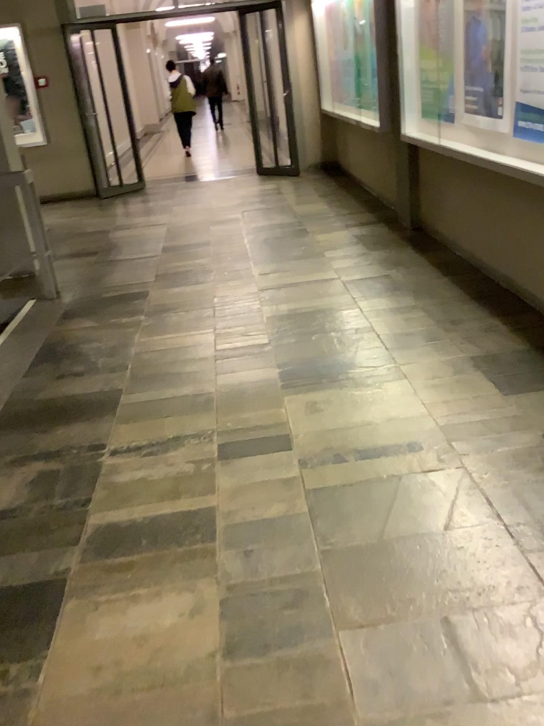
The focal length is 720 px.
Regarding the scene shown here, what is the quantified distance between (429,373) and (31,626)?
2.03 m

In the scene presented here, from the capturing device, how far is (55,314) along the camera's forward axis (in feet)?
16.0

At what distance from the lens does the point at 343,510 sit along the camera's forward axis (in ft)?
7.87

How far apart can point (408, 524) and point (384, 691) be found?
682 millimetres

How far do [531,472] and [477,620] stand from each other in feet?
2.50

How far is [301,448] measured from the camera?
2815 mm

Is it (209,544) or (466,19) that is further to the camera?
(466,19)

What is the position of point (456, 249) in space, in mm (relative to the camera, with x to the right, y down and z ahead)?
(1256, -772, 4912)

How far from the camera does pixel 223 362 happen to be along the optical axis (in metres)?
3.74

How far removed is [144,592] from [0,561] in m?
0.56

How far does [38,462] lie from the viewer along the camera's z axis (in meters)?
2.97

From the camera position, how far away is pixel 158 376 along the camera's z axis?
12.0ft

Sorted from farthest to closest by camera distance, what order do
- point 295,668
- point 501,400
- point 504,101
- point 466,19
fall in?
point 466,19, point 504,101, point 501,400, point 295,668

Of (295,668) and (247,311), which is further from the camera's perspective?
(247,311)

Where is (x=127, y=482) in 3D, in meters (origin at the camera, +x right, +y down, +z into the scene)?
(-0.54, 0.45, 2.73)

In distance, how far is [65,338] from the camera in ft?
14.4

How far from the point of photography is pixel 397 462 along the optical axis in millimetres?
2640

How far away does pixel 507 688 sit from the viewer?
5.40 feet

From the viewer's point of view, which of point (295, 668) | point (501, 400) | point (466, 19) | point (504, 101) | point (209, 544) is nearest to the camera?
point (295, 668)

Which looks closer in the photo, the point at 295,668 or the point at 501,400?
the point at 295,668

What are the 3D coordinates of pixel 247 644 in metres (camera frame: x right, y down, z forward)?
(-0.06, 0.73, 1.87)

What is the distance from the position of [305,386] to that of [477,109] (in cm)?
220

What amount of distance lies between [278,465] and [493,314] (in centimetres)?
188
